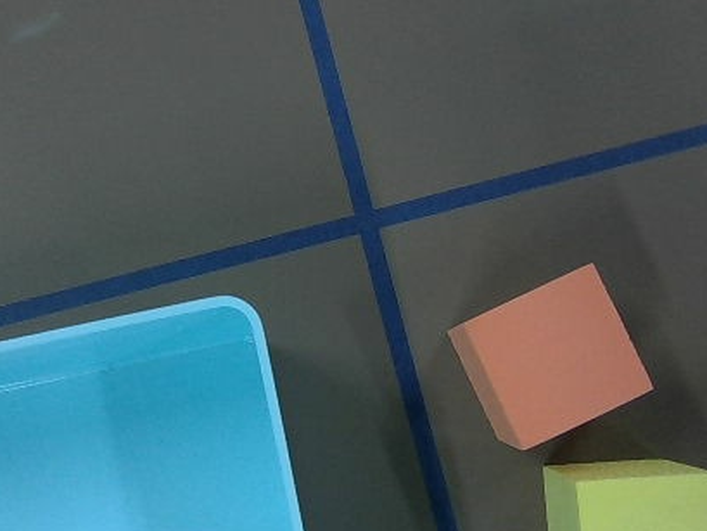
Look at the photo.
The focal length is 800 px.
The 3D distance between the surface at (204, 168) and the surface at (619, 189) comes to 21.3 cm.
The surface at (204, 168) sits 41.8 cm from the camera.
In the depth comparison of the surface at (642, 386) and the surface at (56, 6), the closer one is the surface at (642, 386).
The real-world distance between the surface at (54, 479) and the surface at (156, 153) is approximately 17.5 cm.
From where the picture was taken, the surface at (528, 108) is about 42.4 cm away.
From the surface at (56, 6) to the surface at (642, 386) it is 34.8 cm.
